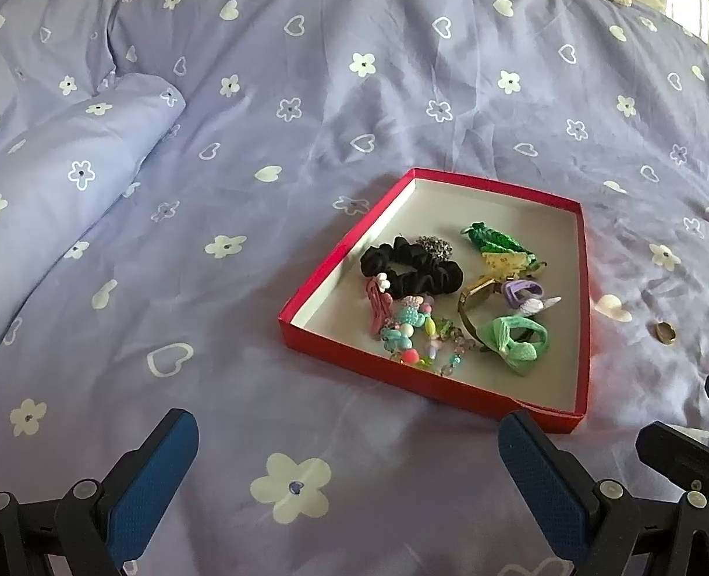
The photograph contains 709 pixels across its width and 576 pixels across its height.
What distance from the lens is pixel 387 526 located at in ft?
0.480

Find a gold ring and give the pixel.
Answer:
(664,331)

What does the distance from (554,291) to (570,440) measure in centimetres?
15.2

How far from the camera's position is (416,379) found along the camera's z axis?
20.7cm

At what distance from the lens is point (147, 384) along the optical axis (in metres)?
0.222

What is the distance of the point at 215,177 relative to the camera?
46.5 centimetres

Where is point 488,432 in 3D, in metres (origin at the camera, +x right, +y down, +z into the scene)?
(0.078, 0.083, 0.187)

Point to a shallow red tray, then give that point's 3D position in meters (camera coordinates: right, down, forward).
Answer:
[584, 301], at (0.185, 0.008, 0.248)

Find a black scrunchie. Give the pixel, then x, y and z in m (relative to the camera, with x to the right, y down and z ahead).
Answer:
(411, 270), at (0.049, -0.016, 0.311)

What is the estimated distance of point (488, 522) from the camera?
138mm

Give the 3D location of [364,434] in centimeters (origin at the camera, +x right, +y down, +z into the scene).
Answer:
(0.6, 8.4, 19.5)

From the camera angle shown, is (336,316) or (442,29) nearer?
(336,316)

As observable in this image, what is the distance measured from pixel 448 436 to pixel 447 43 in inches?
21.69

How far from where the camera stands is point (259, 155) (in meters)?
0.491

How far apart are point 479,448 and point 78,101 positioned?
0.847 meters

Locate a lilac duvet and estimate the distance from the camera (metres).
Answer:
(307, 73), 0.500 metres

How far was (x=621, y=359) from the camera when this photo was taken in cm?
21.1

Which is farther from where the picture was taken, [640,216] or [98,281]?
[640,216]

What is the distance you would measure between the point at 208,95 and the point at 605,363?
0.692 metres

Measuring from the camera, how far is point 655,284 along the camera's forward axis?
0.271 metres

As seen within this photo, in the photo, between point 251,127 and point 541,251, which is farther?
point 251,127
